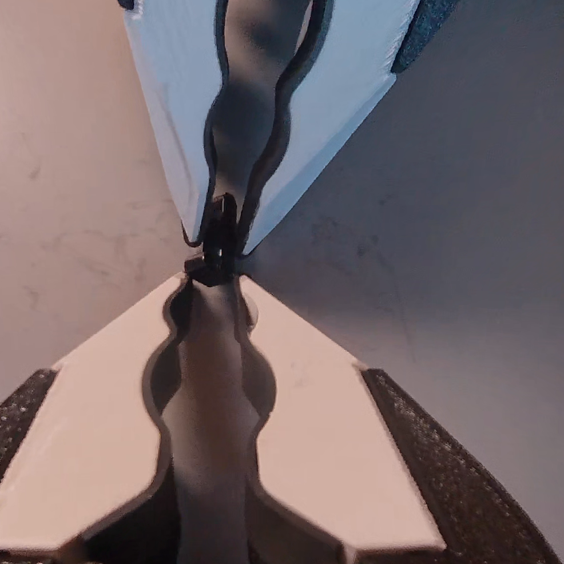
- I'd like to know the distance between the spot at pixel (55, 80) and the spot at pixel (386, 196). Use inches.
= 4.9
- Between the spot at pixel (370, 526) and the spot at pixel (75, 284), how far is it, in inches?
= 4.5
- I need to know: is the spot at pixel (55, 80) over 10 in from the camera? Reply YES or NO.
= NO
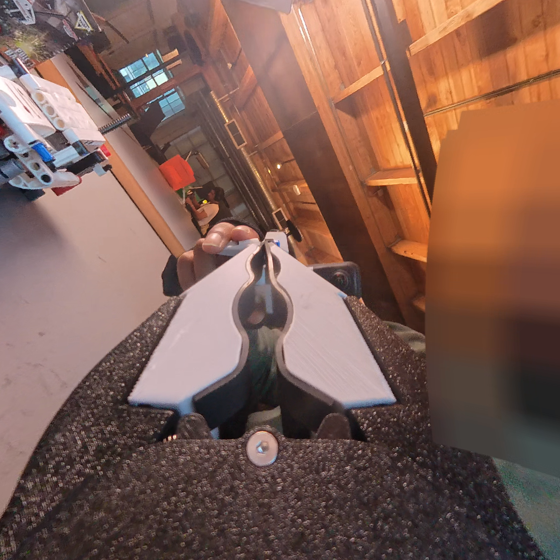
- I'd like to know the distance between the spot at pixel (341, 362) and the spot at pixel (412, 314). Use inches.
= 215.2
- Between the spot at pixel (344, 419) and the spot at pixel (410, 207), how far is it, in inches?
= 182.4
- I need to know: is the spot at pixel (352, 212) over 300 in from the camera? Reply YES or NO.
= NO
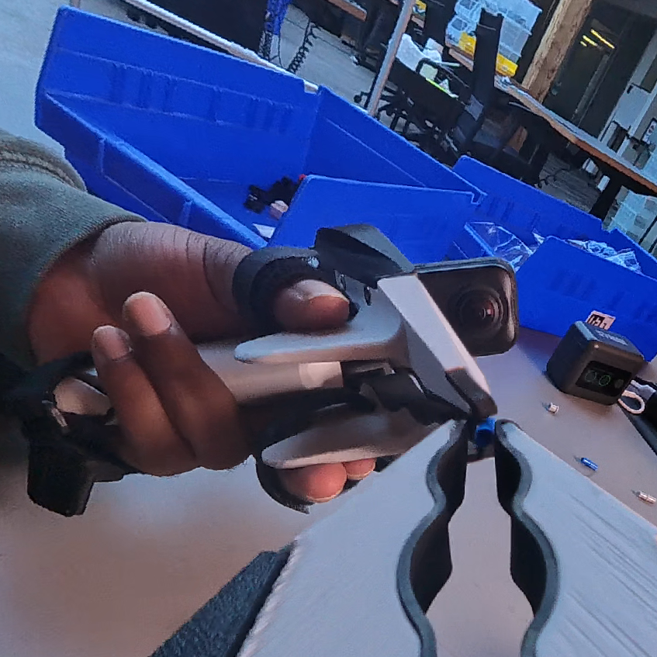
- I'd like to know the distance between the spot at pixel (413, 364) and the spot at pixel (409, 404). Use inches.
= 0.8
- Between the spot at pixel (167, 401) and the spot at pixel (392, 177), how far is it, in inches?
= 20.5
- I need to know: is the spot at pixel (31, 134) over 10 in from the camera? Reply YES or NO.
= YES
